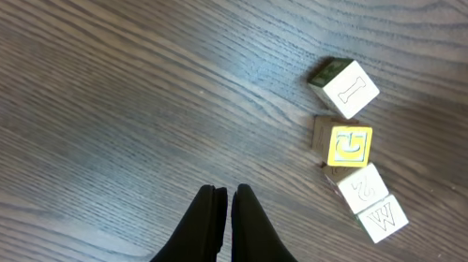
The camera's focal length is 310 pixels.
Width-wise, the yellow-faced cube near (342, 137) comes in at 1.5 inches.
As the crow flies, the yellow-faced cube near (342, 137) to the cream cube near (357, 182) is 1.5 inches.
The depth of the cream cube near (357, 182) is 8.6 inches.
